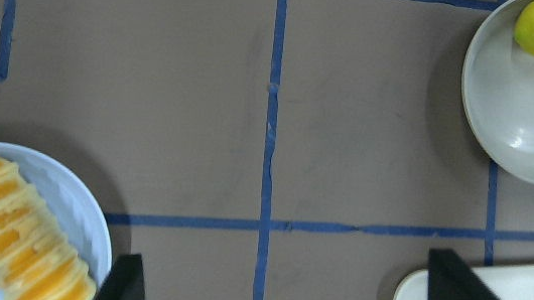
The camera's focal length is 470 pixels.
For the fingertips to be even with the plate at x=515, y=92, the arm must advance 33 centimetres.
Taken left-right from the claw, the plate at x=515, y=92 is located 27 centimetres right.
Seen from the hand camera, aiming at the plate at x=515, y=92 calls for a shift up.
